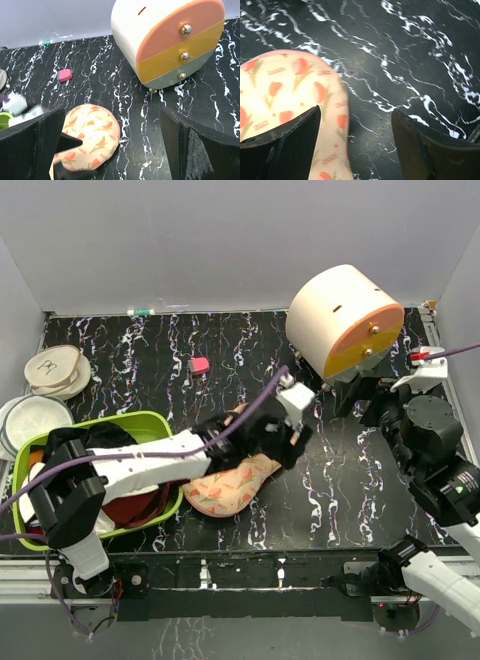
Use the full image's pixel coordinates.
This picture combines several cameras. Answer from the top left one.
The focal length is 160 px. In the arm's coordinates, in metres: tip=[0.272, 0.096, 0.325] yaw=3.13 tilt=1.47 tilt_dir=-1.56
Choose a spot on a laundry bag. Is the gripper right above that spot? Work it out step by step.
Laundry bag: pixel (91, 135)
Going straight down, the gripper lands at: (149, 166)
Gap right in the image ≈ -0.136 m
Gap up in the image ≈ 0.073 m
Image right, in the arm's axes = (cos(yaw), sin(yaw)) = (cos(3.13), sin(3.13)) = (-1.000, 0.012)
Image up, in the arm's axes = (-sin(yaw), cos(yaw)) = (-0.012, -1.000)
Move = gap right * image right + gap up * image up = -0.136 * (-1.000, 0.012) + 0.073 * (-0.012, -1.000) = (0.135, -0.075) m
Goal = tip + move = (0.272, 0.096) + (0.135, -0.075) = (0.407, 0.021) m
Distance to move = sqrt(0.135^2 + (-0.075)^2) = 0.154 m
Lined up (within 0.02 m)? 0.154 >= 0.02, so no
